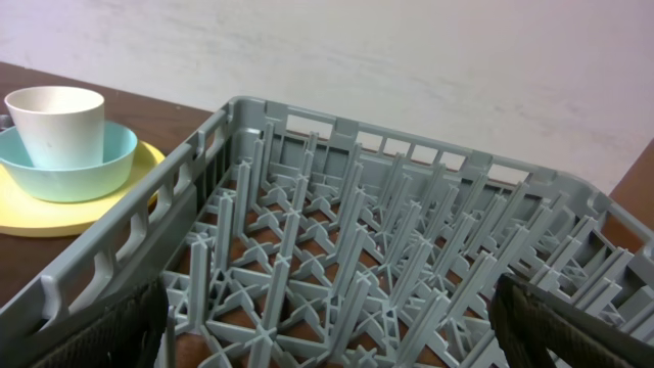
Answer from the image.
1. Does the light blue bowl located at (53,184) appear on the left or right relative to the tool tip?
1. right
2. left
2
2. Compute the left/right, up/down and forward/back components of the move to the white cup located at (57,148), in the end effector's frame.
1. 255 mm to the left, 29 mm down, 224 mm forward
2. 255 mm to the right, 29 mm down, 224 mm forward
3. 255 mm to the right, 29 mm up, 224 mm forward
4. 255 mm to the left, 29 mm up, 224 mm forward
1
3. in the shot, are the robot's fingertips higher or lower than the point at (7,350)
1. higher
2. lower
1
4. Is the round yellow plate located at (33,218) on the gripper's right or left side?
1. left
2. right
1
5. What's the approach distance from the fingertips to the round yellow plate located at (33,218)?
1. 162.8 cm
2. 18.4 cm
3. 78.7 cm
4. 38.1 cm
2
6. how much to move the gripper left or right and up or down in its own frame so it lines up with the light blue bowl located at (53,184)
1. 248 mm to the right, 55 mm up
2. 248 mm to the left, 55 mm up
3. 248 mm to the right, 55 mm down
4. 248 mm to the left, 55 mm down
4
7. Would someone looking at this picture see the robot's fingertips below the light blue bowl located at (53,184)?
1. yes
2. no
1
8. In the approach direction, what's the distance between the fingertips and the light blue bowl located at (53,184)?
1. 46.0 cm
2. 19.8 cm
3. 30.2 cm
2
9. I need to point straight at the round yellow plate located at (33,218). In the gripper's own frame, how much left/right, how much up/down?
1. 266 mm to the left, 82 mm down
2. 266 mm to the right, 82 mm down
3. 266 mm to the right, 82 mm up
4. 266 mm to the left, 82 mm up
1
